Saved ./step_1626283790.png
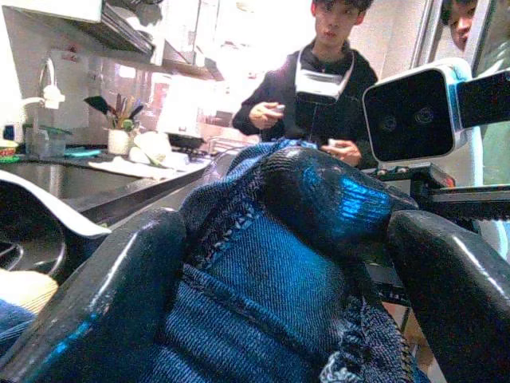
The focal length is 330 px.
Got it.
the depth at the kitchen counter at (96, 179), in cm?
84.2
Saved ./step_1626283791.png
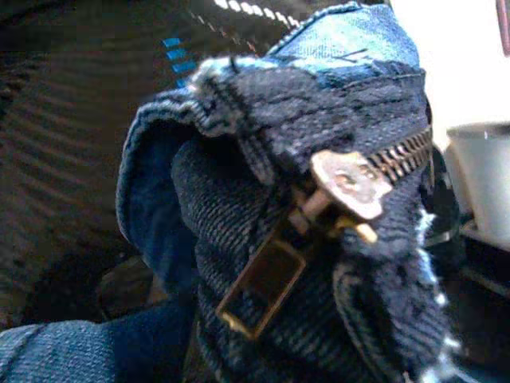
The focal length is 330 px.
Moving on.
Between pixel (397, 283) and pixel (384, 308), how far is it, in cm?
0.6
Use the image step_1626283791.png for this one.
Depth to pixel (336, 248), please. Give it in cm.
6.5
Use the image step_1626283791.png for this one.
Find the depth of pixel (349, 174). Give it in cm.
7.0
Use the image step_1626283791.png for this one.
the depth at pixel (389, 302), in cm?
6.3
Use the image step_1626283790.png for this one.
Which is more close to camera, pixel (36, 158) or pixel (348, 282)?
pixel (348, 282)
